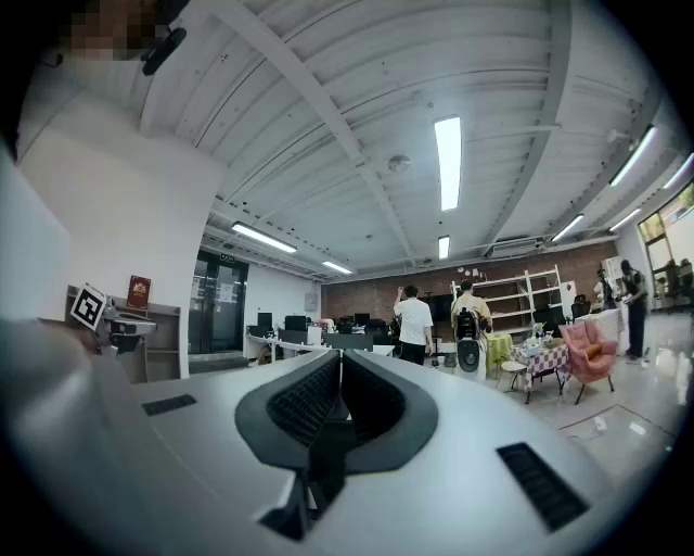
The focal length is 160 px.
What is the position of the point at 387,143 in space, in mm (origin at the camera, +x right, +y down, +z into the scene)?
(450, -1288, 1377)

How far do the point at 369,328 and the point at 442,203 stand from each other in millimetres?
2534

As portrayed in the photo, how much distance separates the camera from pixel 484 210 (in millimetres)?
2222

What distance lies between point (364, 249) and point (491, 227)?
2.931 m

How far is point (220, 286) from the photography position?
354.3 centimetres

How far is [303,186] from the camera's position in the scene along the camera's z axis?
196.4 cm

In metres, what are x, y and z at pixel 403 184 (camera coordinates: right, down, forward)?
(0.791, -1.141, 1.912)

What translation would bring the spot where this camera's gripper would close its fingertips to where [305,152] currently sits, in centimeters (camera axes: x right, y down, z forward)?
(-38.7, -130.3, 137.1)

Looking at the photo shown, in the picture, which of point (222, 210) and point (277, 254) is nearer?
point (222, 210)

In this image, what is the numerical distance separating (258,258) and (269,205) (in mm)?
2273

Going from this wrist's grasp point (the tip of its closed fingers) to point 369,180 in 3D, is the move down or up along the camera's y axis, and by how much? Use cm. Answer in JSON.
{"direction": "up", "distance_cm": 105.6}

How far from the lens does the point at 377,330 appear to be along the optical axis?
3083 mm

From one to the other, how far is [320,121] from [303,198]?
45.40 inches

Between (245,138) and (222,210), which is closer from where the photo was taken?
(245,138)

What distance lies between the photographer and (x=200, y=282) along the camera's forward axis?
3.125 metres

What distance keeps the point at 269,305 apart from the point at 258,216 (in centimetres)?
291.9

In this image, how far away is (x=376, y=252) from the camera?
4.207 meters

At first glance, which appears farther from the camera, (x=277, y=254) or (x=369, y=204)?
(x=277, y=254)

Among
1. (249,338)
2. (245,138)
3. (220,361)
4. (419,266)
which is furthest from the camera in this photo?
(419,266)

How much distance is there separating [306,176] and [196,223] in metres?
1.305

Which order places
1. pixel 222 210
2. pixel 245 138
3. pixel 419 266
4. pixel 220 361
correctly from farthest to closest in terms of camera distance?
pixel 419 266 > pixel 220 361 > pixel 222 210 > pixel 245 138

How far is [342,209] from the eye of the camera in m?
2.475

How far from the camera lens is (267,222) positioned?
2740 millimetres

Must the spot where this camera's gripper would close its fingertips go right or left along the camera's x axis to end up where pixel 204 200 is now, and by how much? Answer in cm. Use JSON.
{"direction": "left", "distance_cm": 133.9}

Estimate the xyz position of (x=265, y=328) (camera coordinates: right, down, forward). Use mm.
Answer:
(-1783, 1295, 3457)

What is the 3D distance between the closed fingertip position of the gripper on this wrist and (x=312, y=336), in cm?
299.3

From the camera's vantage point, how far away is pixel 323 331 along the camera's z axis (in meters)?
2.934
